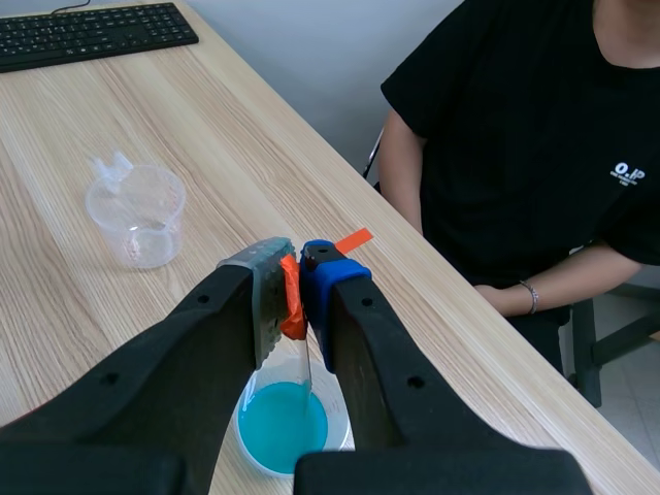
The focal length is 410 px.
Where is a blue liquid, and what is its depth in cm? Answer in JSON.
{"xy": [283, 423], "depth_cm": 38.0}
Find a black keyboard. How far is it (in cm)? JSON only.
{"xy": [35, 41], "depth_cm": 61.7}
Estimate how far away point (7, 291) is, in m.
0.410
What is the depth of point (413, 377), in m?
0.068
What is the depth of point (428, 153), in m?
0.739
